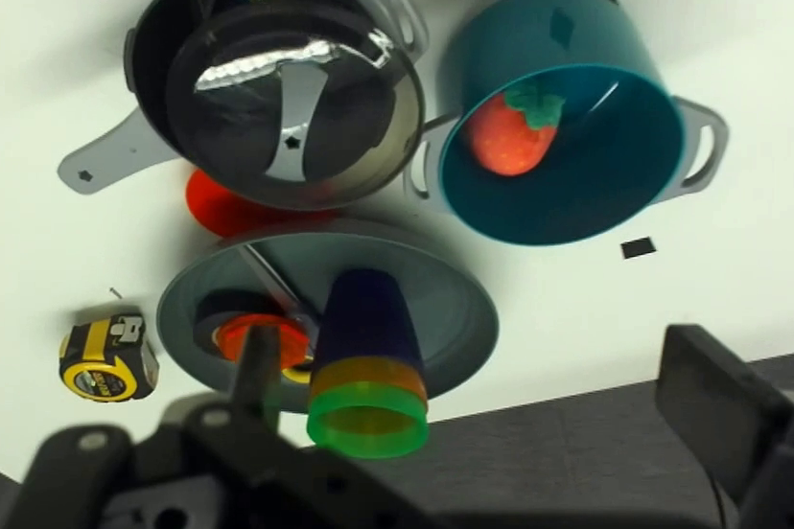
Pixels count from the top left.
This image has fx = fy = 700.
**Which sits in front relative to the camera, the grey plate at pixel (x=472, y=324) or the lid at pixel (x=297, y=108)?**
The lid.

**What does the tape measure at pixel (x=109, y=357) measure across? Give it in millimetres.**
Roughly 73mm.

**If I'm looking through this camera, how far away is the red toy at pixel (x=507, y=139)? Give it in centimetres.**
Roughly 36.2cm.

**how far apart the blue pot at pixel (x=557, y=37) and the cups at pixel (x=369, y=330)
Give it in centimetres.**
Roughly 21.9cm.

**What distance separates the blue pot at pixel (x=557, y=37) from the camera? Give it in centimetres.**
Roughly 31.2cm.

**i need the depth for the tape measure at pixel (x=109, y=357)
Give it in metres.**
Roughly 0.545m.

